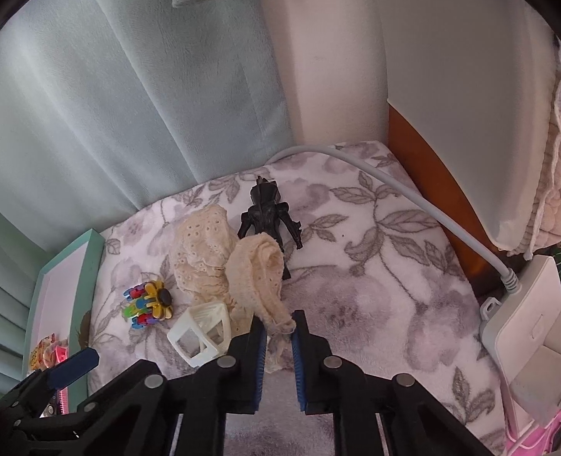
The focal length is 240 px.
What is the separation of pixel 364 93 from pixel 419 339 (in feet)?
0.835

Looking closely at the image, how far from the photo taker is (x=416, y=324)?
133 millimetres

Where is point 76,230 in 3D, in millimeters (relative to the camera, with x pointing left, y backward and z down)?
(343, -290, -7)

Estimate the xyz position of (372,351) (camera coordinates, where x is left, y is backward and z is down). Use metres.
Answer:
(-0.061, -0.131, 0.079)

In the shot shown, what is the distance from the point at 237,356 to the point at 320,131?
0.868 ft

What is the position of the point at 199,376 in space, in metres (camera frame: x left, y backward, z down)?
(0.027, -0.065, 0.049)

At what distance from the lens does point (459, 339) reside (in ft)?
0.377

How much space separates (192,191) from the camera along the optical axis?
0.281 m

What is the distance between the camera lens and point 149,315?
0.172 meters

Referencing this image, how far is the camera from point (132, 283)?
227 millimetres

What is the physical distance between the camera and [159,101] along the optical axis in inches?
7.16

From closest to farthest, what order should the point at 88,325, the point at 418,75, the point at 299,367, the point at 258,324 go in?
the point at 299,367 → the point at 258,324 → the point at 418,75 → the point at 88,325

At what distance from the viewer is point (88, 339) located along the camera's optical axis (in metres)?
0.197

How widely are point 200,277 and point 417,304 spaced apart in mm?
152

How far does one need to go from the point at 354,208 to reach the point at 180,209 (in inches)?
7.90

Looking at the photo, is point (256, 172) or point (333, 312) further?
point (256, 172)

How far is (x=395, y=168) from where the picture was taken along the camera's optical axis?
223 millimetres

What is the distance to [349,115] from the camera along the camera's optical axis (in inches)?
10.10

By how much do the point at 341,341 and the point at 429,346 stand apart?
0.063 meters

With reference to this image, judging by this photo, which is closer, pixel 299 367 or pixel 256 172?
pixel 299 367

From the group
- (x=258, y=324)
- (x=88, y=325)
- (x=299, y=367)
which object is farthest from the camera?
(x=88, y=325)

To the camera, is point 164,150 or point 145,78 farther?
point 164,150

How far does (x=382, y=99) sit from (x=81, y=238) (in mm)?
476
